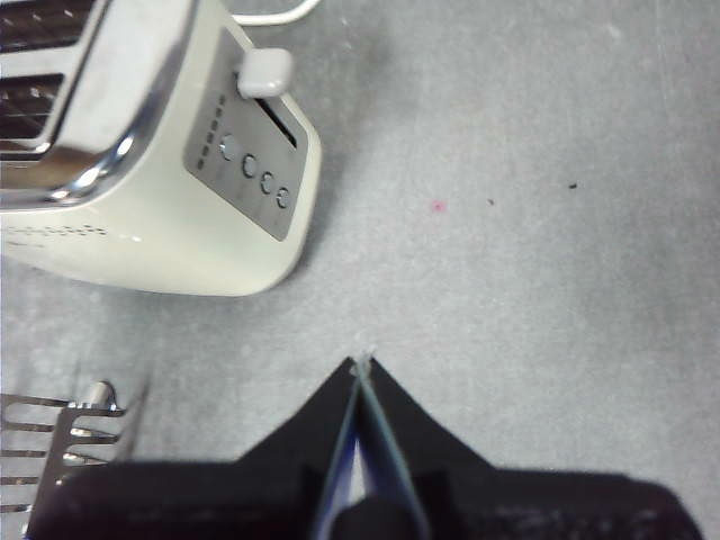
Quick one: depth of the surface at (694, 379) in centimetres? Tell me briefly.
In this image, the depth of the surface at (694, 379) is roughly 27.8 cm.
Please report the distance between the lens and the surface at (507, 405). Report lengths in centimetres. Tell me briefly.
The z-distance from the camera to the surface at (507, 405) is 30.3 cm.
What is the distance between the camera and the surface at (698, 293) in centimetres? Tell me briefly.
In camera coordinates, the surface at (698, 293) has a depth of 29.0 cm.
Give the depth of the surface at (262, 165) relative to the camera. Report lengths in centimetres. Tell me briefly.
The camera sees the surface at (262, 165) at a depth of 29.8 cm.
